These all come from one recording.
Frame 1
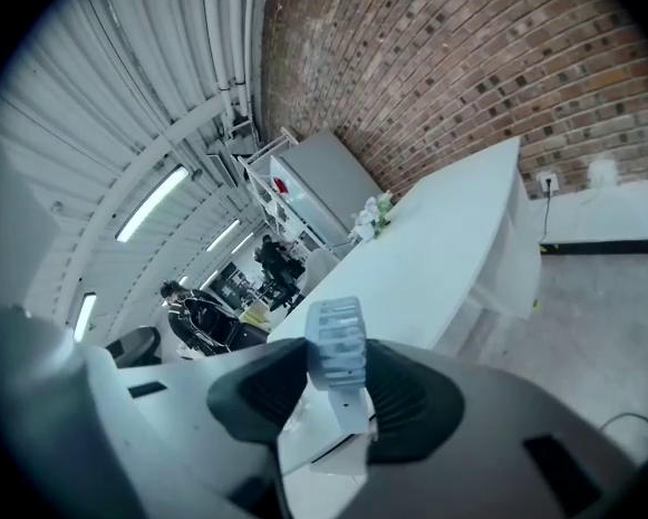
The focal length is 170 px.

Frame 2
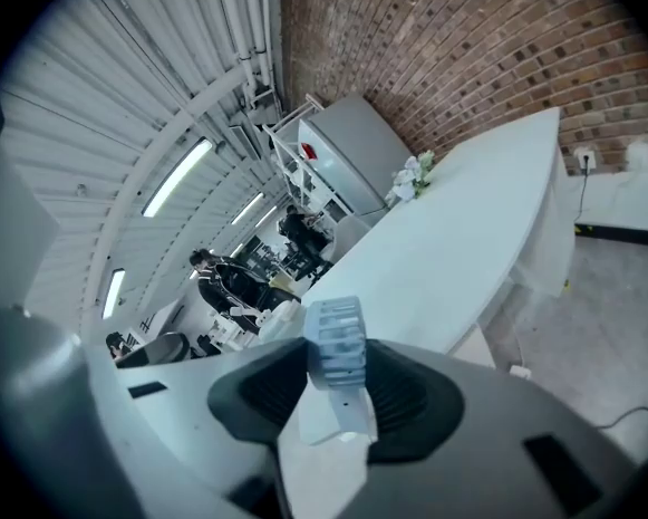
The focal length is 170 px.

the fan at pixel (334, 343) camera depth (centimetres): 9.7
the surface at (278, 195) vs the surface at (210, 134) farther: surface at (278, 195)
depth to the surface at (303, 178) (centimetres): 199.7
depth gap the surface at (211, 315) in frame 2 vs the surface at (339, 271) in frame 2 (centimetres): 114.5
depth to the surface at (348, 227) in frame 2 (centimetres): 141.1
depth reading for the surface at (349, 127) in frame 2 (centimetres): 103.0
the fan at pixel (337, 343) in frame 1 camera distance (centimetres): 9.7
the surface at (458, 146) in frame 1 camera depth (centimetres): 66.3
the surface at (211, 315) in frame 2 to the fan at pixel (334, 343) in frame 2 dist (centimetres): 227.9
